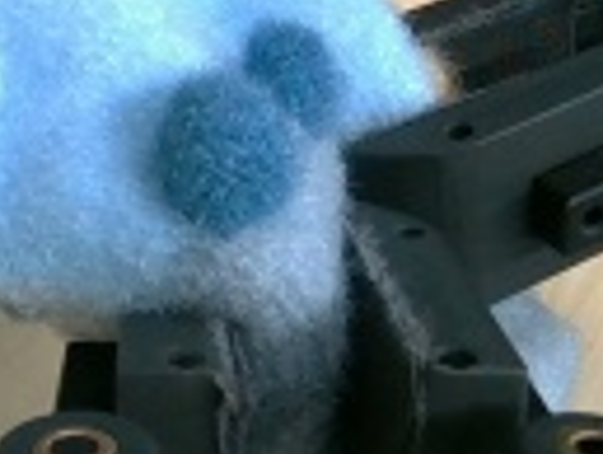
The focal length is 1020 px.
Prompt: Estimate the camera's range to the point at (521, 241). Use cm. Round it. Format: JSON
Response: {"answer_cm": 10}

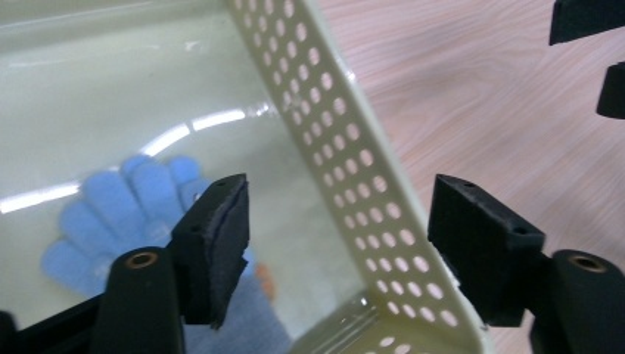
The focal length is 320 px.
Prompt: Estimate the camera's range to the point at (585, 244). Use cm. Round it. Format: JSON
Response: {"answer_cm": 30}

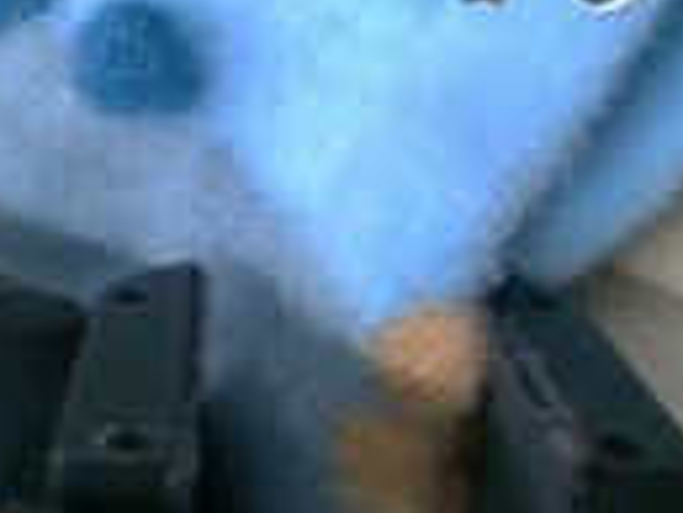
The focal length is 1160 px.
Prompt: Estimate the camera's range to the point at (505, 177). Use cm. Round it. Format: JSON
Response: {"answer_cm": 10}

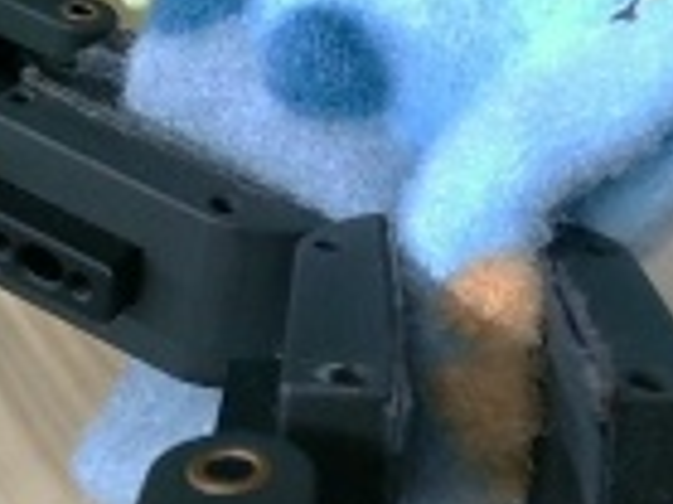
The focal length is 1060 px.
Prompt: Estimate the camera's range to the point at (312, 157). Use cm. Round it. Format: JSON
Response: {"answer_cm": 11}

